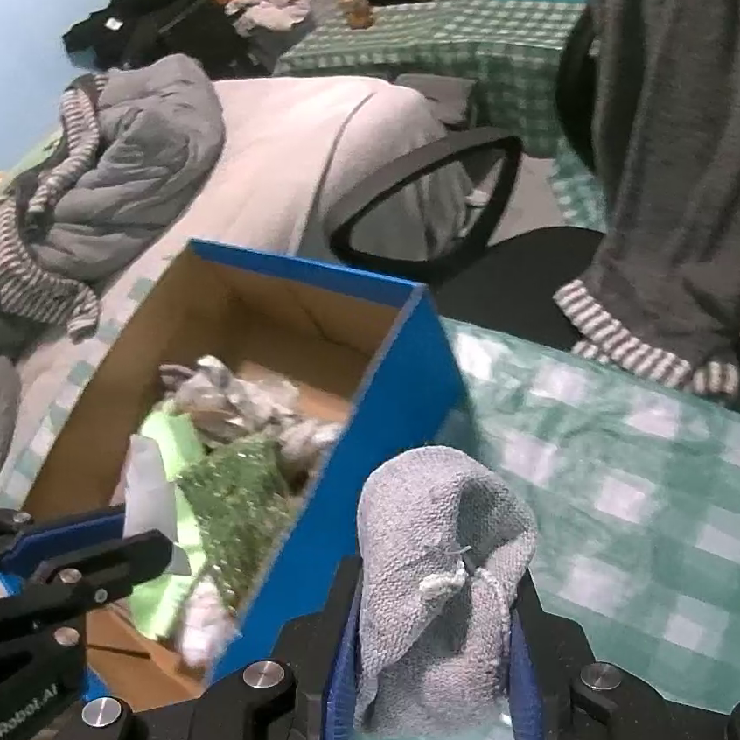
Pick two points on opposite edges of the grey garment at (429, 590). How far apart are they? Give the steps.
Actual size: about 3.1 cm
Edges: (361, 590), (515, 590)
Apparent size = 515 - 361 = 154 px
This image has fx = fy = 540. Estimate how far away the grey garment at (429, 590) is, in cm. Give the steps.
Distance = focal length * actual size / apparent size = 540 * 3.1 / 154 = 10.9 cm
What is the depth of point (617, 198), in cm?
58.9
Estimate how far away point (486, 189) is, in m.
1.45
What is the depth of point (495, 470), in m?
0.35
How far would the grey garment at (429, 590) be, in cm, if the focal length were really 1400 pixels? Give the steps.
Distance = focal length * actual size / apparent size = 1400 * 3.1 / 154 = 28.2 cm
